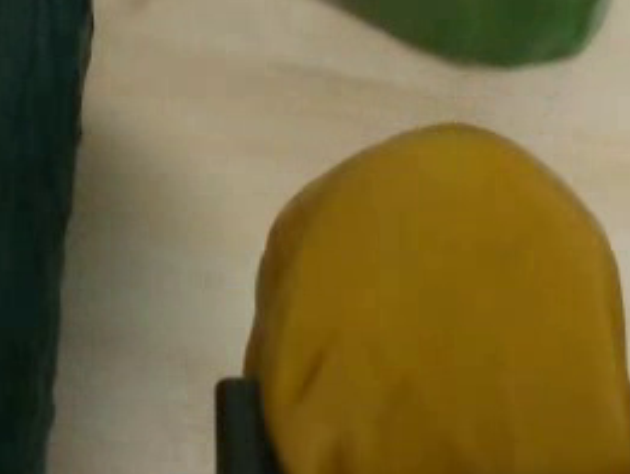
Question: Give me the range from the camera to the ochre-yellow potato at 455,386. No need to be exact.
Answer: Looks like 0.17 m.

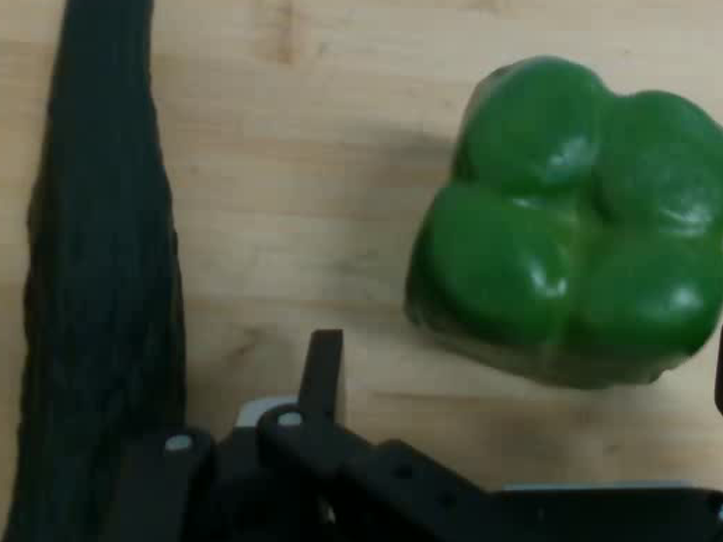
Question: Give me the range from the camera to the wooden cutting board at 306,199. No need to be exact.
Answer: Looks like 0.24 m.

